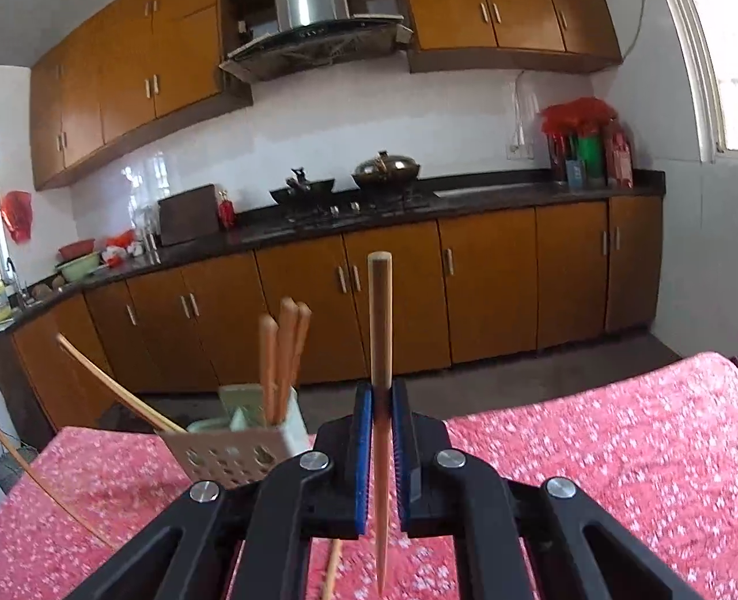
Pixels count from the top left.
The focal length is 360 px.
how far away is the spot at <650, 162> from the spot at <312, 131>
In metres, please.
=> 1.84 m
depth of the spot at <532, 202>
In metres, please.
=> 1.33 m
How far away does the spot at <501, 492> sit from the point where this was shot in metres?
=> 0.06 m
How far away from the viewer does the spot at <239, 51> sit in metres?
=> 1.25 m
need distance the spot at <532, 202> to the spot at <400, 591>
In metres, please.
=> 1.44 m
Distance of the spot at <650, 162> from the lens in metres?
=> 1.31 m
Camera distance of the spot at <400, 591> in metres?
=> 0.23 m
